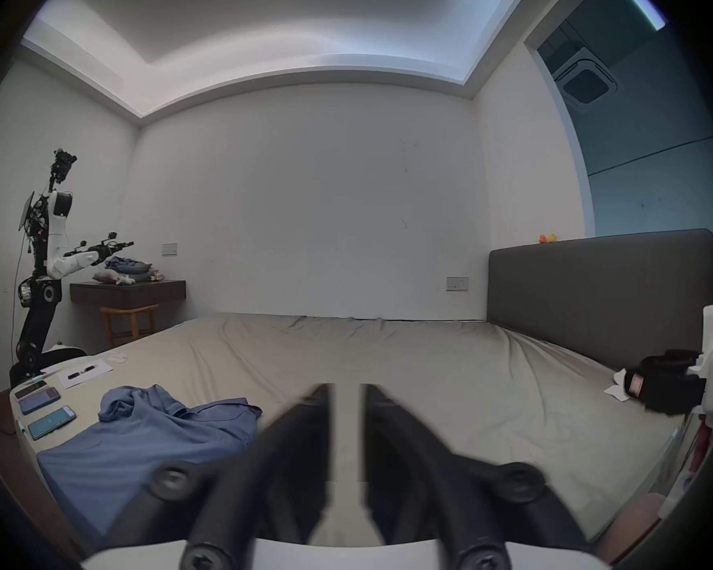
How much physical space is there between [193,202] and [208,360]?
4.508 ft

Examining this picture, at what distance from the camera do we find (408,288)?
152.8cm

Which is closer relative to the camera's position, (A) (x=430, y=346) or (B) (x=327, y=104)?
(A) (x=430, y=346)

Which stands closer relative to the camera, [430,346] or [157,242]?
[430,346]

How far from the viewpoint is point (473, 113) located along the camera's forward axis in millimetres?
1459

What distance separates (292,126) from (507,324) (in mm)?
2021

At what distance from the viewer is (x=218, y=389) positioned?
529 millimetres

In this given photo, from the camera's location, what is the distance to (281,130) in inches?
56.01

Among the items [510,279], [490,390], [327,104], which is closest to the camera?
[490,390]

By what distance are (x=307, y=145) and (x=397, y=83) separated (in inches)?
37.22

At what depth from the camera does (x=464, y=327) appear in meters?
1.300

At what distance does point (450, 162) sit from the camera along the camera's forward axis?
1483 mm

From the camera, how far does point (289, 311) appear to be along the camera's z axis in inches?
59.33

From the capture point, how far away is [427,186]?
149.0 cm

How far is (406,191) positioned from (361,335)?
100.4cm

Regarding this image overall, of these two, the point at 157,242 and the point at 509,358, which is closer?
the point at 509,358

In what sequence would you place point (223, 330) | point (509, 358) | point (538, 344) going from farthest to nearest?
point (223, 330)
point (538, 344)
point (509, 358)

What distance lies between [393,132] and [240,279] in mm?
1538

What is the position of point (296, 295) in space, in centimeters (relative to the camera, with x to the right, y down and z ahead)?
(-39.5, 6.9, 150.2)

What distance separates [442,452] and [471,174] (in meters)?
1.888

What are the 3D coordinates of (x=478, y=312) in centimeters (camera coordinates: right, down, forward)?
(89.5, 20.4, 155.5)

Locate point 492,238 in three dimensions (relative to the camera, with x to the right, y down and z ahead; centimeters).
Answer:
(100.9, -34.0, 151.2)

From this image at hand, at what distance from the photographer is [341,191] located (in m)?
1.472
